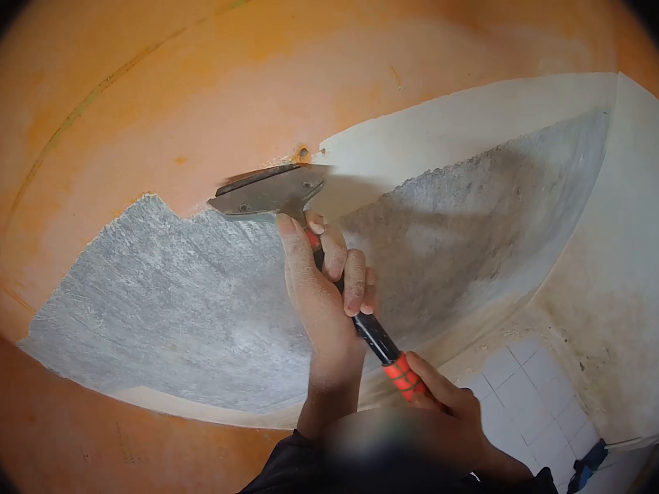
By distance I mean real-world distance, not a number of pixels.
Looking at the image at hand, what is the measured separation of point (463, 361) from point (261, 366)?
1829 mm

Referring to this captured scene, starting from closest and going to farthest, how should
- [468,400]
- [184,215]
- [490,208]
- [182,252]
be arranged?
[468,400] → [184,215] → [182,252] → [490,208]

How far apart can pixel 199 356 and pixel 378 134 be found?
461 millimetres

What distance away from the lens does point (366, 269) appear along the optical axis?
0.703 feet

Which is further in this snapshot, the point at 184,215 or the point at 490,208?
the point at 490,208

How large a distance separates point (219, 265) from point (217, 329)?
5.73 inches

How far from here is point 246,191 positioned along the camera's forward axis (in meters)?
0.210

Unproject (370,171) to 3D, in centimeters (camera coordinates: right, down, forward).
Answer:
(4.5, -8.4, 26.9)

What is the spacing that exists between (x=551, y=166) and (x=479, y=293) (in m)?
0.474

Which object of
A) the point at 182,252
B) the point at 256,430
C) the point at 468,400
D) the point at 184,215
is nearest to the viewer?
the point at 468,400

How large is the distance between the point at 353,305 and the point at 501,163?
36.2cm

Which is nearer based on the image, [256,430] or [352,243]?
[352,243]

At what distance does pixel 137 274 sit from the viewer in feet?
0.784

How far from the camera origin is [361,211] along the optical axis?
1.016 ft

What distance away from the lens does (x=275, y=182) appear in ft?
0.722

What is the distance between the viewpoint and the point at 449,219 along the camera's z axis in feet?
1.275

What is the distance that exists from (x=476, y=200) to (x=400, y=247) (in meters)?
0.168

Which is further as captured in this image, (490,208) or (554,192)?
(554,192)

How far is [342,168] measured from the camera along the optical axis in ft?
0.841

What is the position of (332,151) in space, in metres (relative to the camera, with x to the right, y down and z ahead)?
(0.004, -0.096, 0.241)

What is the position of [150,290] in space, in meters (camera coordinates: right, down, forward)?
(-0.229, 0.054, 0.262)

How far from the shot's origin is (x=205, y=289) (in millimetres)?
299

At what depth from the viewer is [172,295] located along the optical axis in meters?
0.283
